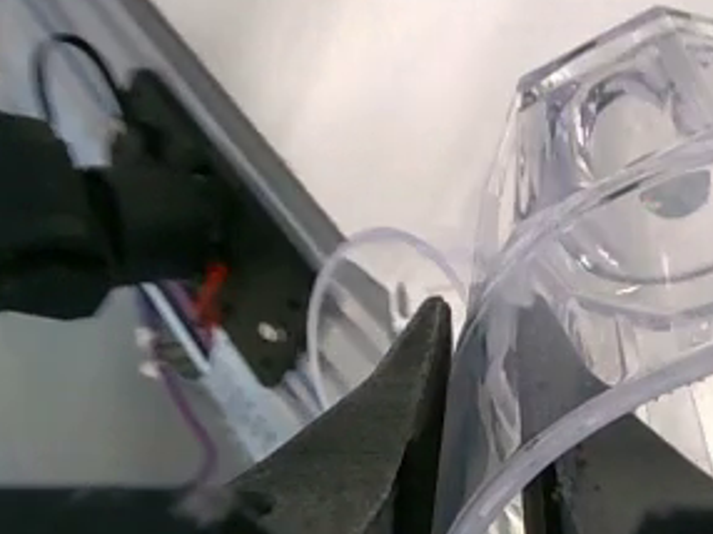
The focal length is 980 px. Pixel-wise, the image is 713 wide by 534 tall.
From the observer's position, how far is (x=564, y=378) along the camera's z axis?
107 millimetres

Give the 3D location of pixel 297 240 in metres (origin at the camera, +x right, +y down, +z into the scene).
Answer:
(-0.027, -0.013, 0.478)

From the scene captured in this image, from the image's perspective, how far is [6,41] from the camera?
0.723 m

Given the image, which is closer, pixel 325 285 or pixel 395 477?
pixel 395 477

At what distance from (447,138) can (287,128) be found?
0.360 feet

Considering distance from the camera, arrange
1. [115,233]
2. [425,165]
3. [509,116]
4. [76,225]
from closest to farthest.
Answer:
1. [509,116]
2. [425,165]
3. [76,225]
4. [115,233]

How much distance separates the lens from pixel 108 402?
2.169 feet

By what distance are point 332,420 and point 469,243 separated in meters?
0.305

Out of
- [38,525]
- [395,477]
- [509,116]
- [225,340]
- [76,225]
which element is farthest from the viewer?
[225,340]

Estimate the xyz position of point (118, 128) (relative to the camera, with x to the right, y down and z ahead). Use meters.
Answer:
(-0.137, -0.082, 0.591)

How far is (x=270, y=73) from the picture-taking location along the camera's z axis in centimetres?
49.1

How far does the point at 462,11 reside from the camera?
1.262 ft

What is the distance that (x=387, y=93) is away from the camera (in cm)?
42.6

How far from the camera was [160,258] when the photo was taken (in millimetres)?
500

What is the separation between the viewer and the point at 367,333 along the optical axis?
457 millimetres

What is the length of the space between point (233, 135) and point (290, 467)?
438 mm

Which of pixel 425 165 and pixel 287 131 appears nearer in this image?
pixel 425 165

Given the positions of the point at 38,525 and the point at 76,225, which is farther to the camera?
the point at 76,225

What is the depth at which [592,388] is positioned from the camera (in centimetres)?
10.2

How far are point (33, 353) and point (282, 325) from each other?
318mm

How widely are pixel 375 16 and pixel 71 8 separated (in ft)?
0.959

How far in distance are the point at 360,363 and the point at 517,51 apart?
171 millimetres

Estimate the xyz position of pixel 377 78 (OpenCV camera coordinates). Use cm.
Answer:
(1.0, -8.3, 43.0)
